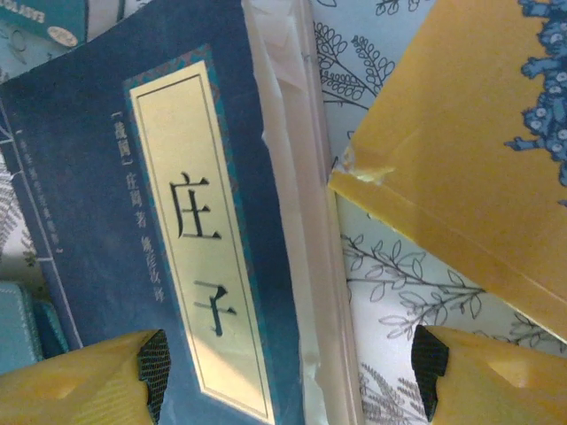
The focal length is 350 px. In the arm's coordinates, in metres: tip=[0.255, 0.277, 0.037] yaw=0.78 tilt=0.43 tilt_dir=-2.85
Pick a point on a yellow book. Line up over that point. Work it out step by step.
Yellow book: pixel (461, 115)
Spot straight below the gripper: (290, 344)
Gap right in the picture ≈ 0.036 m
Gap up in the picture ≈ 0.058 m
Picture right, in the arm's axes = (cos(yaw), sin(yaw)) = (cos(0.78), sin(0.78)) = (0.711, 0.703)
Picture up, in the arm's axes = (-sin(yaw), cos(yaw)) = (-0.703, 0.711)
Move = gap right × picture right + gap up × picture up = 0.036 × (0.711, 0.703) + 0.058 × (-0.703, 0.711) = (-0.015, 0.067) m
Target = tip + move = (0.255, 0.277) + (-0.015, 0.067) = (0.240, 0.344) m
Distance to move = √((-0.015)² + 0.067²) = 0.069 m
Lined up before the move (within 0.02 m)? 0.069 ≥ 0.02, so no
